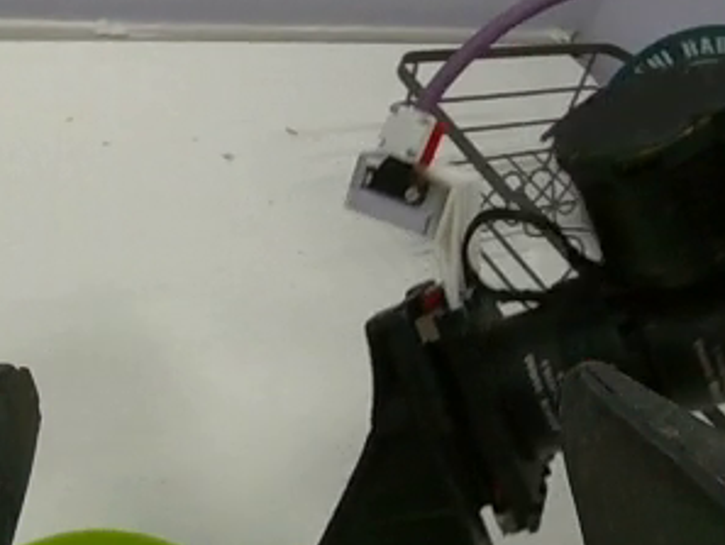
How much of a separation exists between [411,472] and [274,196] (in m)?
0.346

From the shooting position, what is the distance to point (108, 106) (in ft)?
2.210

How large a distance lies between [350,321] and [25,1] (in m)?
0.366

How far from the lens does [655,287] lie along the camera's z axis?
31.4cm

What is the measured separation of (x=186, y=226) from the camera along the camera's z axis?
2.015 feet

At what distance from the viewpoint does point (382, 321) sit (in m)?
0.347

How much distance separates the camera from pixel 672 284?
1.028ft

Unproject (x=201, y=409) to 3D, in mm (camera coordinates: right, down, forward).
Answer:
(-88, 74, 516)

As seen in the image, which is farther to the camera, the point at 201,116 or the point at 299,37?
the point at 299,37

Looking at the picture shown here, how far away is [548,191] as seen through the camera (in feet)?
2.614

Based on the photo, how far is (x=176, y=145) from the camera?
0.669m

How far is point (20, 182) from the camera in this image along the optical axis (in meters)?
0.590

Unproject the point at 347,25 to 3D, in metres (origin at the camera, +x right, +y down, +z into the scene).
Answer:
(-0.015, -0.231, 0.898)

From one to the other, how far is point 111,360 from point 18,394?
1.263 ft

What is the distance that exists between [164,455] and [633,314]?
0.263 m

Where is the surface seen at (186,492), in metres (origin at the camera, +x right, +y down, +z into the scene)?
(-0.088, 0.110, 0.476)

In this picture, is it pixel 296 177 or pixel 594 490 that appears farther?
pixel 296 177

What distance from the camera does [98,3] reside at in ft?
2.487

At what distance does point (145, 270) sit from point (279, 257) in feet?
0.302

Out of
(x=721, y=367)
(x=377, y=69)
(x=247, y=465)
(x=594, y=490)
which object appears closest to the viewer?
(x=594, y=490)

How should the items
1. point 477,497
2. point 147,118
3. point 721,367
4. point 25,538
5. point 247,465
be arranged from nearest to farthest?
point 721,367, point 477,497, point 25,538, point 247,465, point 147,118

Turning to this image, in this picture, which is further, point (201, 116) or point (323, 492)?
point (201, 116)
